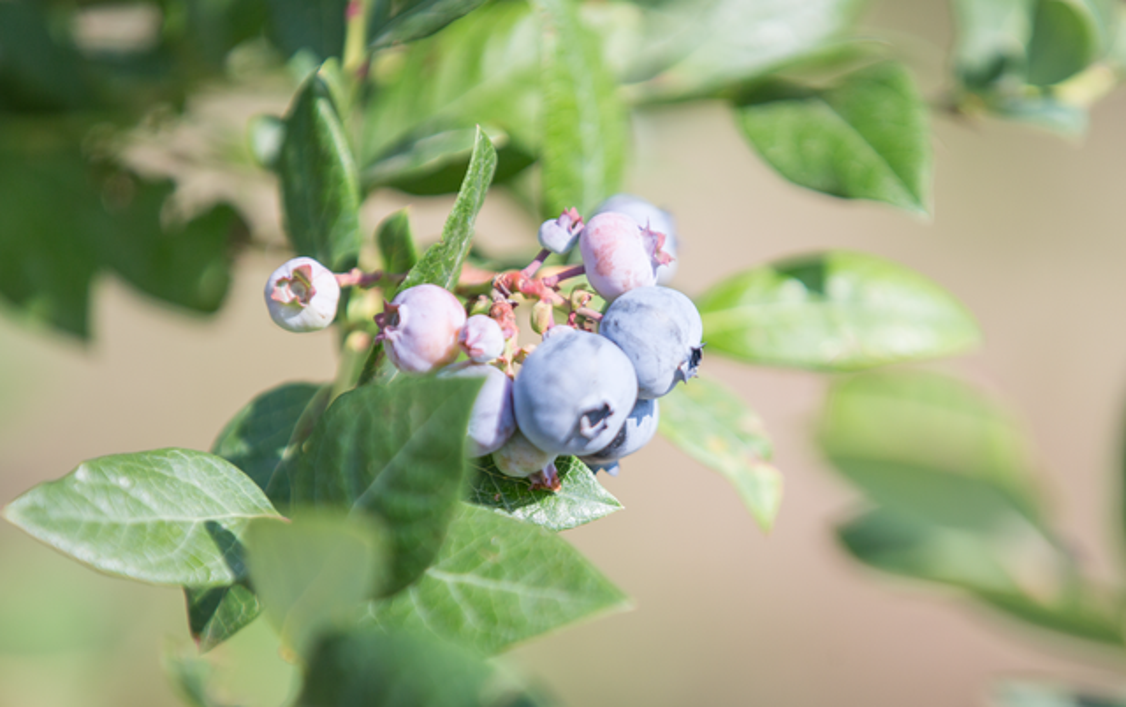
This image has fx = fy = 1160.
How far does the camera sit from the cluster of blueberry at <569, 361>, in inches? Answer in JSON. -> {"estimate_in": 5.1}
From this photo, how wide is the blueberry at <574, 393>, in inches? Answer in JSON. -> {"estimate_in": 0.6}
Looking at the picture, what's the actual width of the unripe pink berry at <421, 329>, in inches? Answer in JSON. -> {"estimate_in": 0.4}
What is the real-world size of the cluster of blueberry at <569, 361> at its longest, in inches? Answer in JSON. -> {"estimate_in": 2.0}
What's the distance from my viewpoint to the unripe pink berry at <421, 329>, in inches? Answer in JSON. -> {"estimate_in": 5.2}
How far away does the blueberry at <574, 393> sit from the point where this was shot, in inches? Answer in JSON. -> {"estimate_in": 5.0}
